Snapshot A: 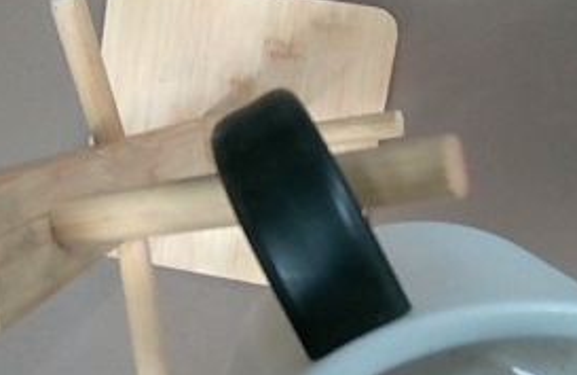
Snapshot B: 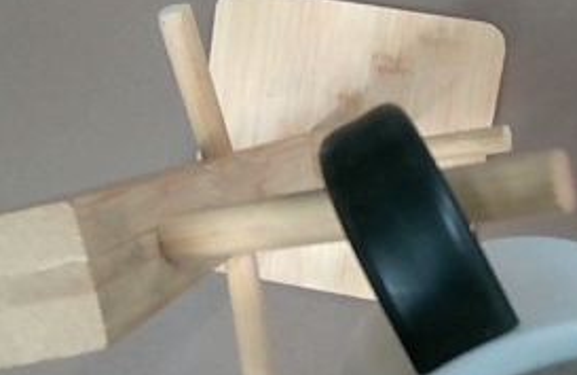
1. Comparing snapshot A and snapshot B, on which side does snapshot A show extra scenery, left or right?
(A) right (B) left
(A) right
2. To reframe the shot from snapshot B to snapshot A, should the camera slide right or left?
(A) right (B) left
(A) right
